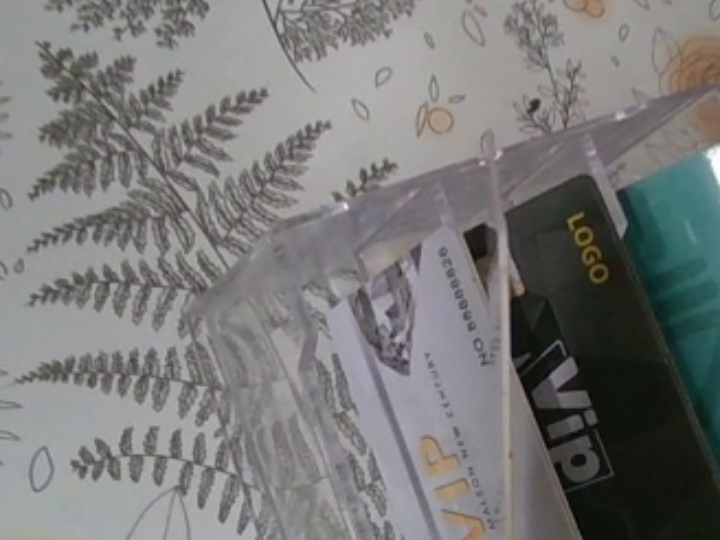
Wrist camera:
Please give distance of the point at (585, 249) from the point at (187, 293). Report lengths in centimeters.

Somewhere around 9.5 cm.

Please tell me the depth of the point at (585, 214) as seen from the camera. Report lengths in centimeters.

That's 17.2 cm.

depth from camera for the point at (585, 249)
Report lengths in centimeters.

That's 17.1 cm.

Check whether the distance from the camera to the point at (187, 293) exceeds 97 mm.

yep

